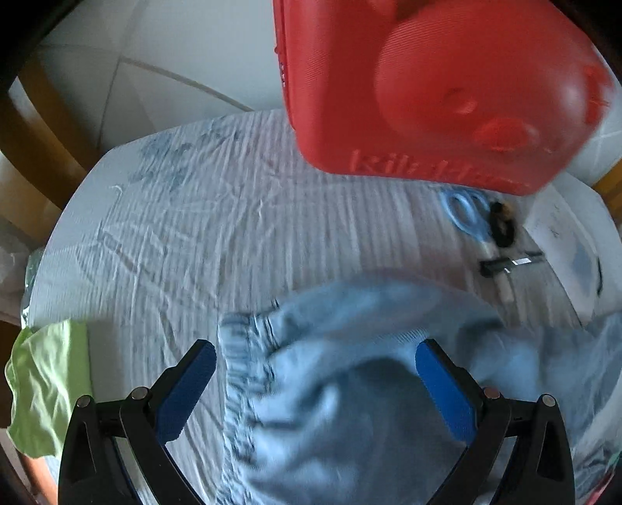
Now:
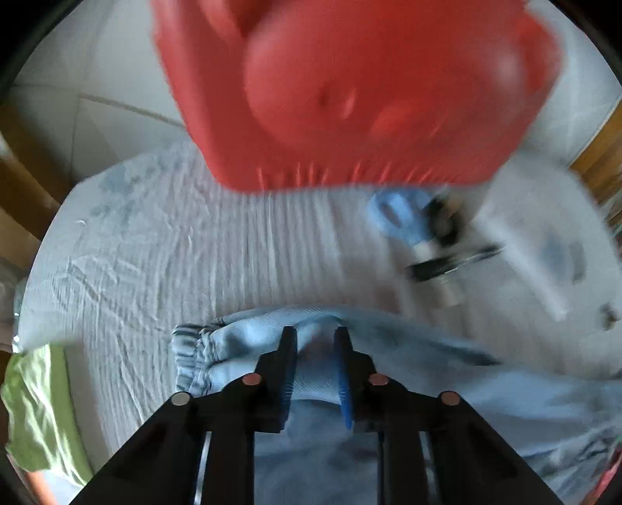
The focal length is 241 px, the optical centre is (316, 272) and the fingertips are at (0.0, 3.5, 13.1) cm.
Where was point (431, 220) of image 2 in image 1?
[492, 222]
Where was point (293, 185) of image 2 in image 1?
[381, 172]
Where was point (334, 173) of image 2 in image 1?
[420, 168]
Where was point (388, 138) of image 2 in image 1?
[480, 146]
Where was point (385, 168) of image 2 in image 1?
[463, 170]
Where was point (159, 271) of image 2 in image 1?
[221, 244]
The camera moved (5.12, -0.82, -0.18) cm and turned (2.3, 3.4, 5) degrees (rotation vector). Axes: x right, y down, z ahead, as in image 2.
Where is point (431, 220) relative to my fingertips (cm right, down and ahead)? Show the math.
Match in image 1: (492, 222)
Lens distortion: too large to triangulate
Depth by eye ≈ 20.4 cm
Right of the camera ≈ 10.8 cm
Down from the camera ≈ -4.9 cm
Offset = (right, down, depth) - fingertips = (10.8, -4.9, 20.4) - (0.0, 3.5, 13.1) = (10.8, -8.4, 7.3) cm
Between the fingers? no
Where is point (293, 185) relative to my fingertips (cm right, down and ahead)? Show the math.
Match in image 1: (381, 172)
Lens distortion: too large to triangulate
Depth by eye ≈ 19.5 cm
Right of the camera ≈ -1.9 cm
Down from the camera ≈ -7.4 cm
Offset = (right, down, depth) - fingertips = (-1.9, -7.4, 19.5) - (0.0, 3.5, 13.1) = (-1.9, -10.9, 6.4) cm
Between the fingers? no
